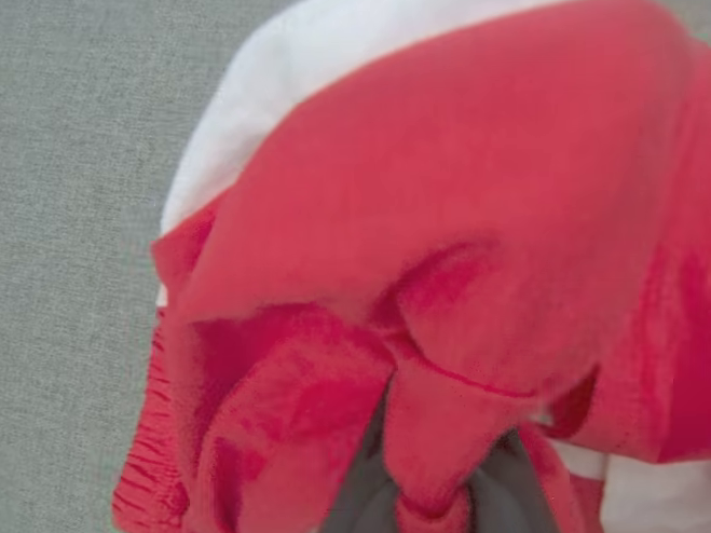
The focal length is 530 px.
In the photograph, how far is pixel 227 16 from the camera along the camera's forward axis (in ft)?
0.890

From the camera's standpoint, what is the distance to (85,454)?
0.233 meters

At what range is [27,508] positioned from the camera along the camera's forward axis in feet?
0.779

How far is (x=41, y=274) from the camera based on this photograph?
0.862 ft

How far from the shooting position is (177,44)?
275 mm

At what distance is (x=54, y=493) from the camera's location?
23.4cm

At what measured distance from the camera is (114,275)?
249mm

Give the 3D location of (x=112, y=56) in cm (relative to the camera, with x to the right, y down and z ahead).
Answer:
(-11.6, -10.1, 28.8)

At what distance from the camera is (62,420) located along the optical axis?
9.46 inches

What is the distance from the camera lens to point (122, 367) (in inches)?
9.30

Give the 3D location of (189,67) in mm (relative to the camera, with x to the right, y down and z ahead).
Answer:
(-75, -91, 269)
